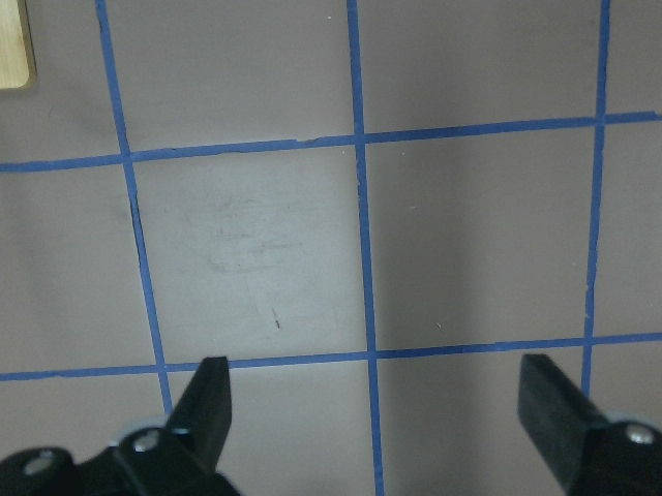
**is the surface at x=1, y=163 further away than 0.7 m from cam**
No

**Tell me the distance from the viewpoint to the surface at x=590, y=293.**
Measured from the camera, the surface at x=590, y=293 is 0.524 m away.

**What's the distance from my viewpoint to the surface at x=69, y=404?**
The photo places the surface at x=69, y=404 at a depth of 0.561 m.

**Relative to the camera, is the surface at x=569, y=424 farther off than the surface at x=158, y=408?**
No

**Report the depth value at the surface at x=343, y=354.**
Along the camera's viewing axis, the surface at x=343, y=354 is 0.543 m out.

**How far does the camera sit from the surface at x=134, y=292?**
Along the camera's viewing axis, the surface at x=134, y=292 is 0.528 m out.

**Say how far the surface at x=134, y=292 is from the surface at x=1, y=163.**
As the crow flies, the surface at x=134, y=292 to the surface at x=1, y=163 is 0.187 m.

